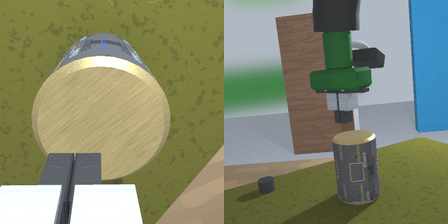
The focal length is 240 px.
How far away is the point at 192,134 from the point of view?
0.837 feet

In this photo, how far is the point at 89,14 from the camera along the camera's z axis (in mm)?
203

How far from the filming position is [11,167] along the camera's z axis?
26.5cm

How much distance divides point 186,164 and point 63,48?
0.181 m

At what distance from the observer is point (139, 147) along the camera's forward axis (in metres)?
0.130

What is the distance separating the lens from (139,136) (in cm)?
12.7

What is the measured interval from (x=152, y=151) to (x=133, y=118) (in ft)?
0.074

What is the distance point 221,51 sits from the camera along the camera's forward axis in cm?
22.1

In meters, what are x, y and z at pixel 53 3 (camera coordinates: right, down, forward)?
(-0.049, -0.091, 0.199)

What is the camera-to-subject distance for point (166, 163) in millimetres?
269

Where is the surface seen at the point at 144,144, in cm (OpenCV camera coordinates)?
(1.7, 1.7, 12.9)

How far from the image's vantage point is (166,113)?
4.89 inches

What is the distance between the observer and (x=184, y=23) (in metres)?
0.209

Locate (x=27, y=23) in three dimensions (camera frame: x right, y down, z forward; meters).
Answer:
(-0.073, -0.076, 0.204)

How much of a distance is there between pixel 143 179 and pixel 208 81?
5.11 inches

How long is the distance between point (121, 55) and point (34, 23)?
4.67 inches

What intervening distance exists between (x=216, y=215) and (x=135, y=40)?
0.801ft

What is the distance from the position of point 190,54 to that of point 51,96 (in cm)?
15.2

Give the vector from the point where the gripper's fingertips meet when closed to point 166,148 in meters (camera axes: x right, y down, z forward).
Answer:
(0.075, 0.014, 0.157)
